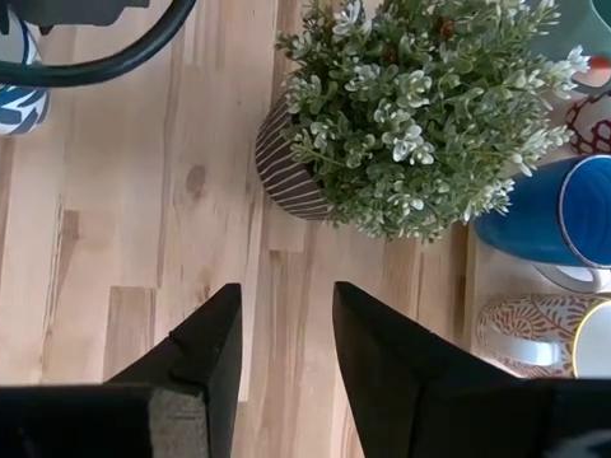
Would the test x < width / 2 evaluate to true for the blue mug at pixel (574, 222)?
[1] yes [2] no

[2]

Which side of the image centre is crowded by the teal mug at pixel (603, 24), right or left?
[1] left [2] right

[2]

If a right-to-left scan line sweeps across the photo, does it pass the gripper after or before the blue mug at pixel (574, 222)?
[1] after [2] before

[1]

Which way should the yellow-rimmed white mug at pixel (553, 335) slide to reach the farther side edge of the photo, left or right?
[1] right [2] left

[2]

If someone viewed this photo upside down, would the teal mug at pixel (603, 24) look higher than the yellow-rimmed white mug at pixel (553, 335) to them?
[1] no [2] yes

[1]

